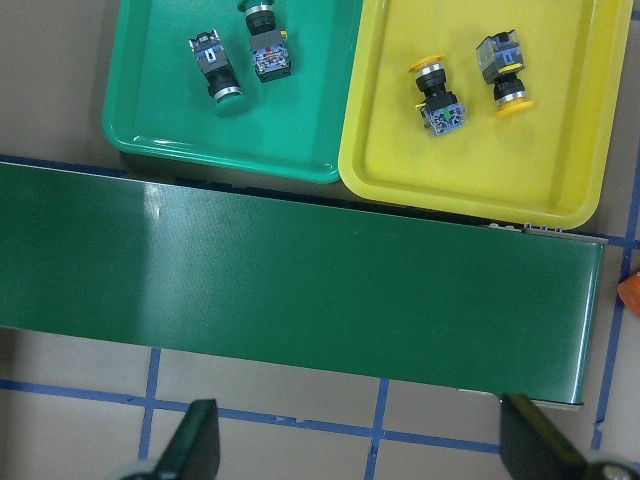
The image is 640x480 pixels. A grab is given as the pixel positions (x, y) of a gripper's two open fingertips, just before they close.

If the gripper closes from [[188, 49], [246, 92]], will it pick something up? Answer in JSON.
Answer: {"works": false, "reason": "finger_hits_object"}

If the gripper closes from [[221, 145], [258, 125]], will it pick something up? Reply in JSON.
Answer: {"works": false, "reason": "misses"}

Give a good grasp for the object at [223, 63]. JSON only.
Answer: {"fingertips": [[198, 85], [243, 65]]}

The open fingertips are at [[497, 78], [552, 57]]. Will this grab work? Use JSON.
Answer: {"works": false, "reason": "finger_hits_object"}

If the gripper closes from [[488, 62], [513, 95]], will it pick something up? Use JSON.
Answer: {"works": false, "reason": "too_narrow"}

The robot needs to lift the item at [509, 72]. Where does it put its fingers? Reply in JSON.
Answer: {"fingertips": [[476, 84], [524, 72]]}

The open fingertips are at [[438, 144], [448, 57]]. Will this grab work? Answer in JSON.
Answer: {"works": true}

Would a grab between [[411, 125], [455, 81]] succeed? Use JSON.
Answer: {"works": true}

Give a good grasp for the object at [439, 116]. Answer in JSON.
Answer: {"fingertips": [[405, 65], [464, 130]]}

